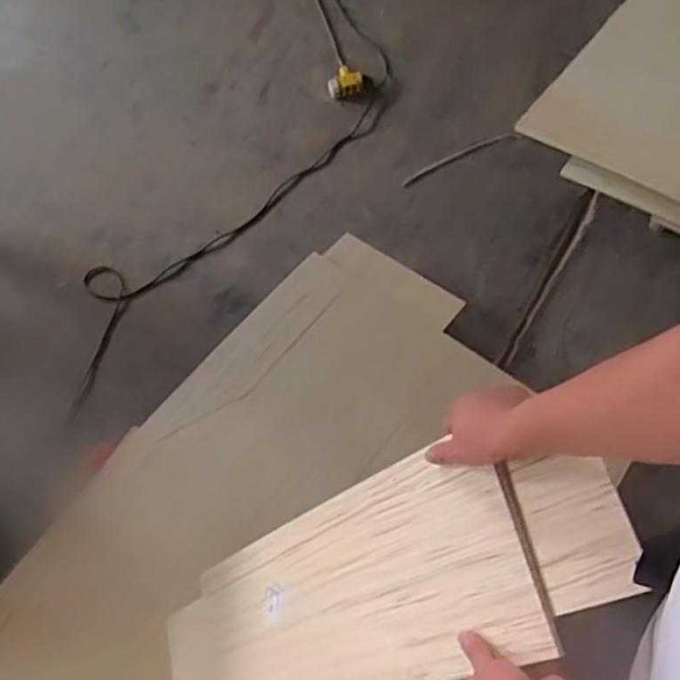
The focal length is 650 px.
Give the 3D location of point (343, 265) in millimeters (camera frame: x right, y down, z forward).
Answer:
(8, -186, 1644)

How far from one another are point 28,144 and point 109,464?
1058mm

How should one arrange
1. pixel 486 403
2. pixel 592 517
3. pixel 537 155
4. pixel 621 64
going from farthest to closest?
pixel 537 155 > pixel 621 64 > pixel 486 403 > pixel 592 517

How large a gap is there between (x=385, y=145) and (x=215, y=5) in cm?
64.2

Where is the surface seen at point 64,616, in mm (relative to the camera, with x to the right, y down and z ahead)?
(-544, 546, 1238)

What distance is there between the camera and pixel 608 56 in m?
1.42

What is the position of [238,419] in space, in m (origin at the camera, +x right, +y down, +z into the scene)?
(-0.227, 0.179, 1.442)

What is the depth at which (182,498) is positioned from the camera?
1.30 metres

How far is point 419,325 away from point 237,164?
75.6cm

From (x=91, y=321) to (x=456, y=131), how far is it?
45.10 inches

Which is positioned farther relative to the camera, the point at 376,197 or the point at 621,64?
the point at 376,197

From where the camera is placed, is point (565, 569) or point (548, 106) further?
point (548, 106)

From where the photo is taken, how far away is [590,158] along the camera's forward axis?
53.00 inches

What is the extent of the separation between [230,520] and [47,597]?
392 mm

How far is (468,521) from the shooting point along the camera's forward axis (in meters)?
0.71

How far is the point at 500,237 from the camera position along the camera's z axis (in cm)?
187.2

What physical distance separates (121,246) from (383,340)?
817 millimetres

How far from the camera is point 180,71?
1.93 m

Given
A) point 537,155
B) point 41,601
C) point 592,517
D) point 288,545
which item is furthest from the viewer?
point 537,155

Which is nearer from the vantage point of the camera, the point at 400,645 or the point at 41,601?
the point at 400,645

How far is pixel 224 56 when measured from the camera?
6.370 feet

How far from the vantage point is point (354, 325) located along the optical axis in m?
1.57

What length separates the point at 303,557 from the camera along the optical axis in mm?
903
